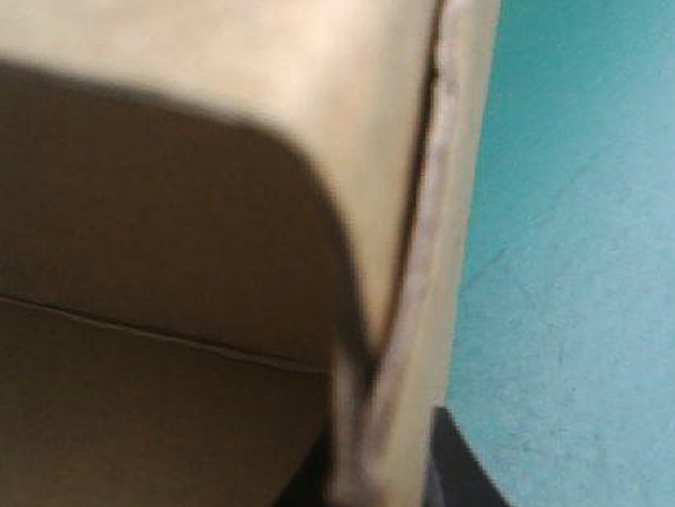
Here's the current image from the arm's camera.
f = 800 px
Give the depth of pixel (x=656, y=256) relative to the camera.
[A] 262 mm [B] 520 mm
[A] 262 mm
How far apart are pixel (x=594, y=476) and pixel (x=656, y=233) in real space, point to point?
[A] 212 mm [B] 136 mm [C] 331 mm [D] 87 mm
[D] 87 mm
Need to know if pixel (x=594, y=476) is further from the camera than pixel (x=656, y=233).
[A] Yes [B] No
[B] No
